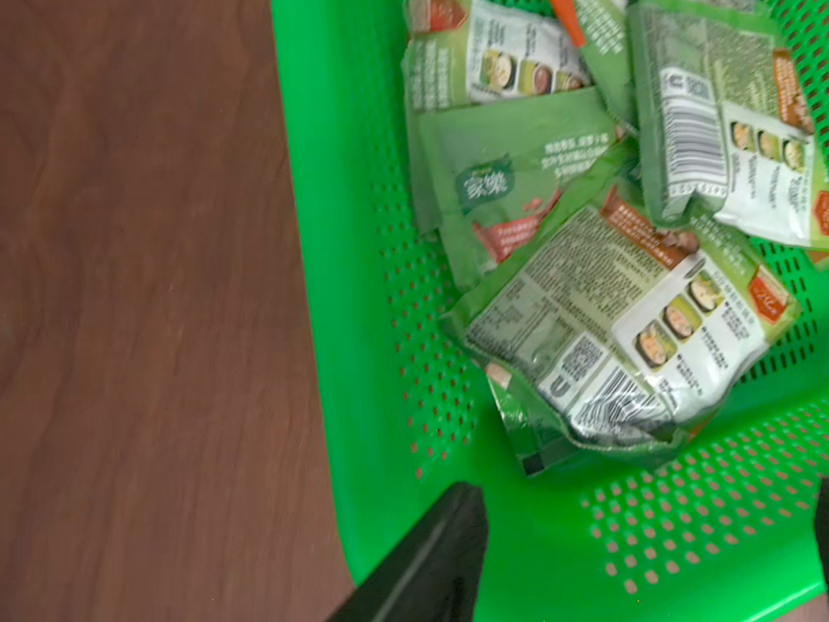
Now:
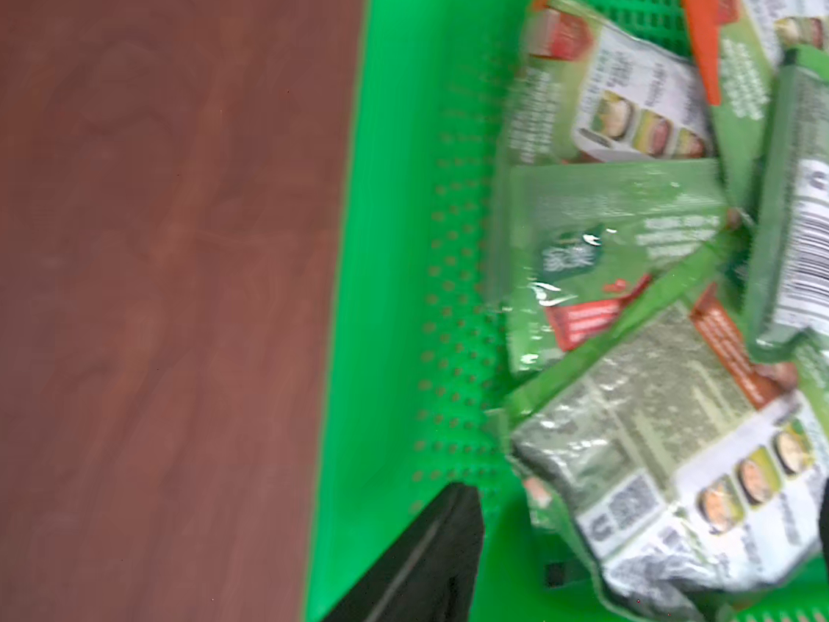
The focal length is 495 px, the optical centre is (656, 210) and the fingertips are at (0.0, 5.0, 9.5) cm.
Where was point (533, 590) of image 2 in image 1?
[520, 481]
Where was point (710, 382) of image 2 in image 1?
[626, 255]
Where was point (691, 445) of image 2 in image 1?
[620, 303]
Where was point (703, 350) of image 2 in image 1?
[616, 234]
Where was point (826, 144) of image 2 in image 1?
[676, 54]
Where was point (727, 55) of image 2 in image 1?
[583, 7]
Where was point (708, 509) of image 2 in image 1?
[645, 349]
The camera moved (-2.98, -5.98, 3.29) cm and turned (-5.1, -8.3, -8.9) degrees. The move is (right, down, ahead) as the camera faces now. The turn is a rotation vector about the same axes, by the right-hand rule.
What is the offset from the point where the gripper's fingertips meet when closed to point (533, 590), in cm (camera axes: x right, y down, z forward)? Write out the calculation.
Same point in image 1: (520, 481)
Lens distortion: small
Without the rotation = (520, 481) rotated by (5.1, 8.3, 8.9) degrees = (565, 402)
Disparity in y = 402 - 590 = -188 px
Pixels from centre = 402 - 210 = 192 px
Depth = (focal length * move down - pixels from centre * move ahead) / disparity = (495 * (-5.98) - 192 * 3.29) / (-188) = (-2960.1 - 631.68) / (-188) = -3591.78 / (-188) = 19.1 cm
Right of the camera: about -4.8 cm
Down from the camera: about 13.7 cm
Offset = (right, down, depth) - fingertips = (-4.8, 13.7, 19.1) - (0.0, 5.0, 9.5) = (-4.8, 8.7, 9.6) cm
Would the fingertips close on that exact spot? no
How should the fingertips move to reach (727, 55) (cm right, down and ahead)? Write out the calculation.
Same point in image 1: (583, 7)
Lens distortion: small
Without the rotation = (583, 7) rotated by (5.1, 8.3, 8.9) degrees = (690, -49)
Disparity in y = -49 - 55 = -104 px
Pixels from centre = -49 - 210 = -259 px
Depth = (focal length * move down - pixels from centre * move ahead) / disparity = (495 * (-5.98) - (-259) * 3.29) / (-104) = (-2960.1 - (-852.11)) / (-104) = -2107.99 / (-104) = 20.3 cm
Right of the camera: about 2.9 cm
Down from the camera: about -6.0 cm
Offset = (right, down, depth) - fingertips = (2.9, -6.0, 20.3) - (0.0, 5.0, 9.5) = (2.9, -11.0, 10.8) cm
Would the fingertips close on that exact spot? no
